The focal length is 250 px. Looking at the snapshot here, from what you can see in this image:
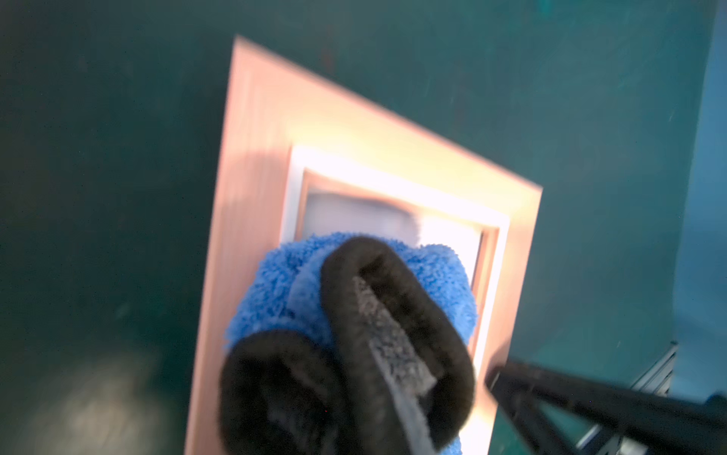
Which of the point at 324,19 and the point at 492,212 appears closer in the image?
the point at 324,19

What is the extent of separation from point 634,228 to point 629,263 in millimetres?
33

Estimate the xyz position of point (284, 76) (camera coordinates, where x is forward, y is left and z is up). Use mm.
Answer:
(77, 23, 45)

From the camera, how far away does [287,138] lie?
77 mm

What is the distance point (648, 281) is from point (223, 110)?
0.408 meters

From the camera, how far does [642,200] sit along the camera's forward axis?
23.3 cm

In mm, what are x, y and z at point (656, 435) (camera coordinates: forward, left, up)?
(92, -108, -69)

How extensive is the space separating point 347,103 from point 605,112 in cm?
20.5

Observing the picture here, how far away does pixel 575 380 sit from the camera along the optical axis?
0.116 meters

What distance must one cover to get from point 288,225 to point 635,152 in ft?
0.957

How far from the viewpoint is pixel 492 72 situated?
4.91 inches

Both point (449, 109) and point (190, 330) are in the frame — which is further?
point (449, 109)

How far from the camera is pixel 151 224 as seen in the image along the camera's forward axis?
73 millimetres

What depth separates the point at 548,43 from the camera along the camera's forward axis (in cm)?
14.1

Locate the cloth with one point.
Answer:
(275, 283)

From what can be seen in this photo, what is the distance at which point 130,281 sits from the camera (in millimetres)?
72

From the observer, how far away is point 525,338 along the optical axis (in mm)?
174
